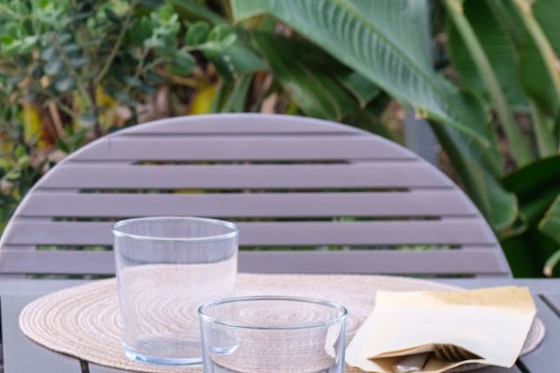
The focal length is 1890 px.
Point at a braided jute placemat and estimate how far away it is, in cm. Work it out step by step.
Position in the image: (101, 327)
Edges: (20, 327), (537, 319)
Size in pixels = √((537 - 20)² + (327 - 319)²) = 517 px
Physical size ≈ 38.1 cm
Distance = focal length × physical size / size in pixels = 1890 × 38.1 / 517 = 139.3 cm
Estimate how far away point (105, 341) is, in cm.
131.6
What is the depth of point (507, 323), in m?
1.341
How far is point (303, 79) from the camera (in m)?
2.590
